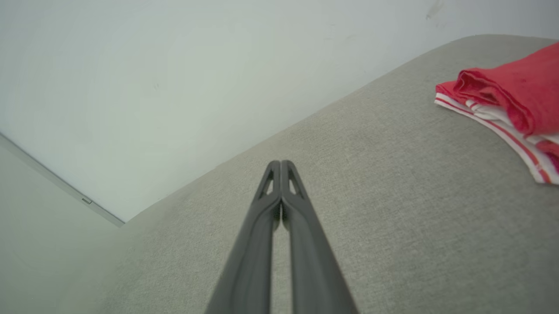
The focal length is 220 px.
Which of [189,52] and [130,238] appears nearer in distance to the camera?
[130,238]

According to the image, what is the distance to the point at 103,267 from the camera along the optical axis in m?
0.482

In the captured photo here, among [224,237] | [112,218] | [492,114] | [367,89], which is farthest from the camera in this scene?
[112,218]

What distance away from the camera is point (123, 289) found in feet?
1.162

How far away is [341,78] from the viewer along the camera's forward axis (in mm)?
612

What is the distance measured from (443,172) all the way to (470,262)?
0.084m

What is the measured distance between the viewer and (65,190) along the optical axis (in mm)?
878

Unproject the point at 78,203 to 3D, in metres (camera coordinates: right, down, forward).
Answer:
(-0.867, 0.217, 0.901)

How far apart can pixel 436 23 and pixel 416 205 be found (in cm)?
57.6

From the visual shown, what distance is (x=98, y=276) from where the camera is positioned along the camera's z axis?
461 millimetres

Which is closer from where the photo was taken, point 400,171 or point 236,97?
point 400,171

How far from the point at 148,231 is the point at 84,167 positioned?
0.623m

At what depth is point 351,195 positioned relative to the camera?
23.7 centimetres

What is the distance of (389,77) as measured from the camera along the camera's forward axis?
1.346 ft

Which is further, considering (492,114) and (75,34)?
(75,34)

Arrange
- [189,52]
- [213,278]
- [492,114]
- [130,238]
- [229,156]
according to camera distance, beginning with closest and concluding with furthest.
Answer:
[492,114], [213,278], [130,238], [189,52], [229,156]

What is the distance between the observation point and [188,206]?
1.504 ft

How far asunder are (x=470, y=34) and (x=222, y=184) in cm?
72.5

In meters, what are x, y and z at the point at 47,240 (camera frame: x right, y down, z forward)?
(-0.862, 0.329, 0.752)

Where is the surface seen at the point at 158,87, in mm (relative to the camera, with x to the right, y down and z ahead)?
(-368, -206, 657)

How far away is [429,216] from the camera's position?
18.2cm

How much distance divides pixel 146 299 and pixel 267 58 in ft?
1.921

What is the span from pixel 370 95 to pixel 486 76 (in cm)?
20.2
